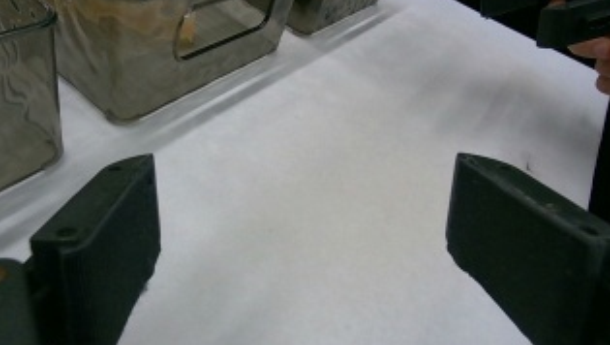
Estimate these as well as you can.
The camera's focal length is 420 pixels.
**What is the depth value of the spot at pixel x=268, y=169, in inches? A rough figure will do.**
~9 inches.

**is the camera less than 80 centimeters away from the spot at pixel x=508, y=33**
Yes.

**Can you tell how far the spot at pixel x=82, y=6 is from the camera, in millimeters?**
~180 millimeters.

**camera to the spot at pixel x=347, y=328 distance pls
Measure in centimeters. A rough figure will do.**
~19 centimeters.

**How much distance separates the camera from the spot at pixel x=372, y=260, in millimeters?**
~218 millimeters.

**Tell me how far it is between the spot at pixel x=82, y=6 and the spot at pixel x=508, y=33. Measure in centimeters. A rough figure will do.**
~49 centimeters.

